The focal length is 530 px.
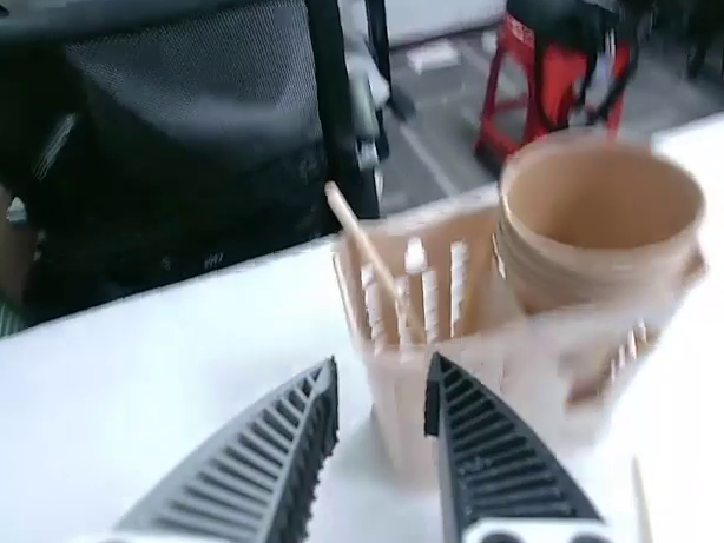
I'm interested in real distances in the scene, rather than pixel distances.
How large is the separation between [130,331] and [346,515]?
0.699 ft

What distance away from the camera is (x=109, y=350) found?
1.283 ft

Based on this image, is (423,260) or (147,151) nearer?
(423,260)

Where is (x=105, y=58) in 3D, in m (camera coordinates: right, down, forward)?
(-0.248, -0.207, 0.516)

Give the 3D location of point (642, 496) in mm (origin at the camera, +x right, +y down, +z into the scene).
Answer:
(146, 118, 284)

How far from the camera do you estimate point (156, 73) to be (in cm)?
53.8

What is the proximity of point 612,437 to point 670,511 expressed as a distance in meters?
0.043

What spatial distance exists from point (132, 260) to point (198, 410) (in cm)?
42.4

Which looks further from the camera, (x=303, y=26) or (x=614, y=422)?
(x=303, y=26)

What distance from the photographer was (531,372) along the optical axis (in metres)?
0.221

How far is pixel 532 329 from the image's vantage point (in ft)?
0.643

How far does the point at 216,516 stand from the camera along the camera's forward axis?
8.0 centimetres

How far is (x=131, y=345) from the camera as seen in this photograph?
1.283 feet

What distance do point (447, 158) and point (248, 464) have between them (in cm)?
160.3

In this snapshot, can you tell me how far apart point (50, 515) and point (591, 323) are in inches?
12.60

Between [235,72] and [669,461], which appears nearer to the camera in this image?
[669,461]

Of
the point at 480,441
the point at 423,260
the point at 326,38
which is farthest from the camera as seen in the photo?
the point at 326,38

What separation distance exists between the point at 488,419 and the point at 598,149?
15.7 centimetres

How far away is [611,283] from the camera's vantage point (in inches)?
7.34

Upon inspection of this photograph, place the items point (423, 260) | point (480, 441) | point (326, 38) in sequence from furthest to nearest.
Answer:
point (326, 38) → point (423, 260) → point (480, 441)

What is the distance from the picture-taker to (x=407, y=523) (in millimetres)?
286

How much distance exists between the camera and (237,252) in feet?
2.437

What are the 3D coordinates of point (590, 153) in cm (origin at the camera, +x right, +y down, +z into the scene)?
(9.3, -4.8, 21.9)
